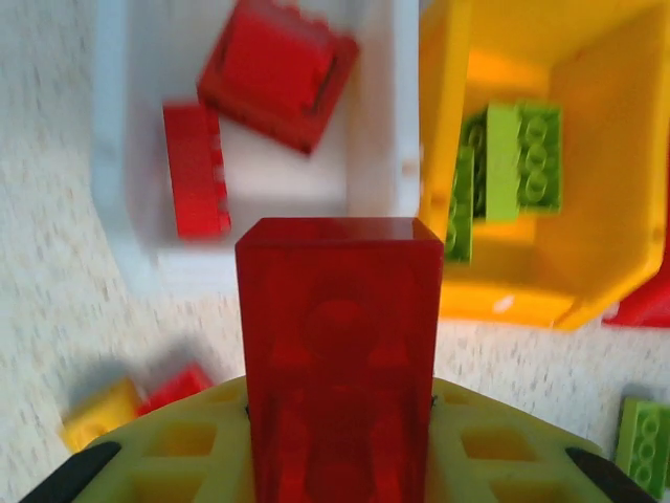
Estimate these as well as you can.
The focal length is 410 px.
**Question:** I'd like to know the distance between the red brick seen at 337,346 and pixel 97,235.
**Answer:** 19.7 cm

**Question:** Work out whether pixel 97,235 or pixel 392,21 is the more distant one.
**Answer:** pixel 97,235

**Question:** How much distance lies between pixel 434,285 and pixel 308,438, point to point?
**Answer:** 3.1 cm

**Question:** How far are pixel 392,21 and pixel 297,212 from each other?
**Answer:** 10.6 cm

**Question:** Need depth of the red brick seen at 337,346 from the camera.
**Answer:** 5.8 cm

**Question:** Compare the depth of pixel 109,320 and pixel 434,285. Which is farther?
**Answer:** pixel 109,320

